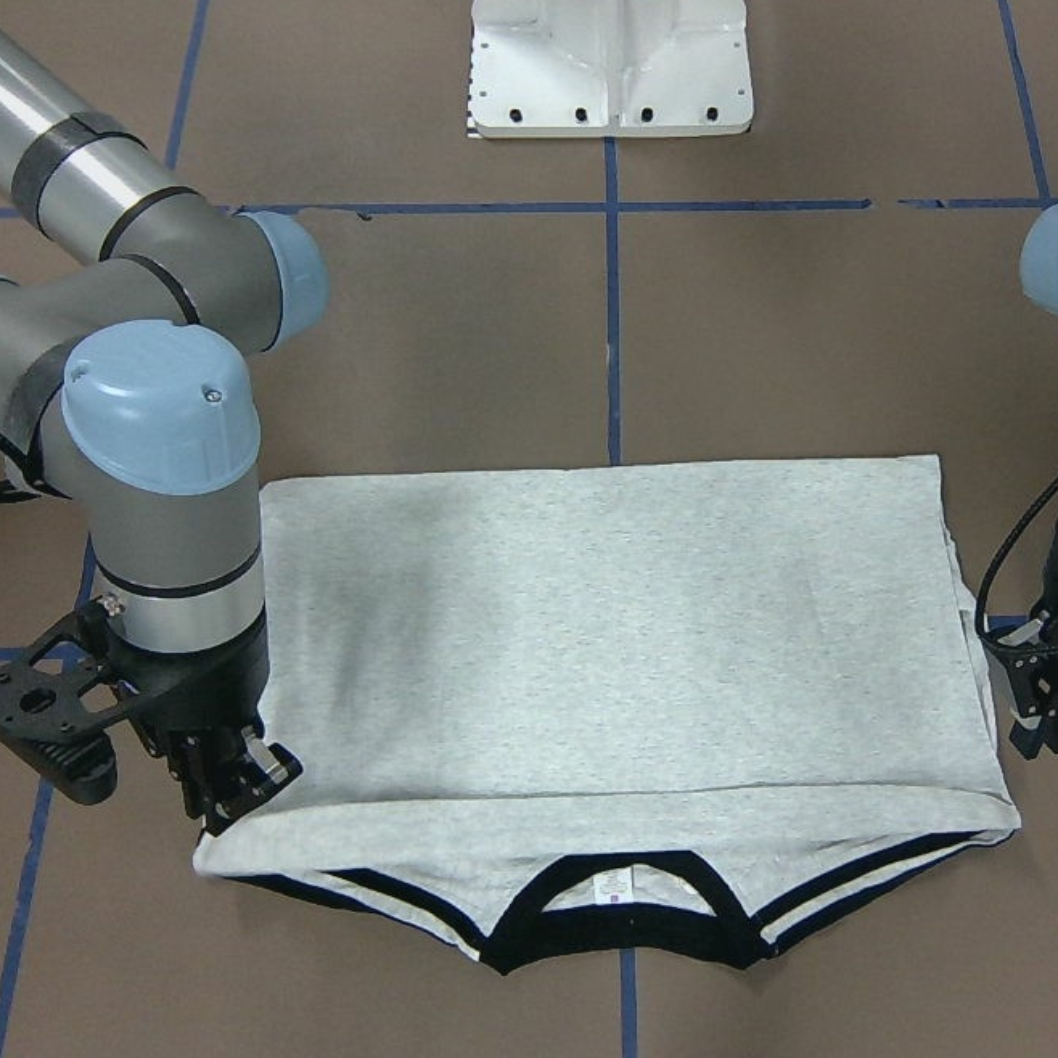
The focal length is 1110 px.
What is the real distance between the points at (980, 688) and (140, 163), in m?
0.642
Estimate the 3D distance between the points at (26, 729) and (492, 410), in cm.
46.1
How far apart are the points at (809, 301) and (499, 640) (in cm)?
39.7
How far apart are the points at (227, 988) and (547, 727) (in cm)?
26.2
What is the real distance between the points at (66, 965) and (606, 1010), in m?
0.354
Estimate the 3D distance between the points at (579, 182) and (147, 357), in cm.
59.3
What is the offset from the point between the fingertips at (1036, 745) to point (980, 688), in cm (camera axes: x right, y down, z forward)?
-1.3, -2.0, 9.1
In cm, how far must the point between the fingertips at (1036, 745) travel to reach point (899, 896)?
14.7
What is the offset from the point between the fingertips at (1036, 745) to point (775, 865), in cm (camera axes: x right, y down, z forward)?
-16.4, 9.4, 4.9
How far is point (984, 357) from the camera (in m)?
0.955
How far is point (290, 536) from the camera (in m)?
0.846
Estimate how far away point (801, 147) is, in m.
1.037
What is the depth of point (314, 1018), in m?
0.721
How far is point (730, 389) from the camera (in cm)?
92.6
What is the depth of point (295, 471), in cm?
88.0
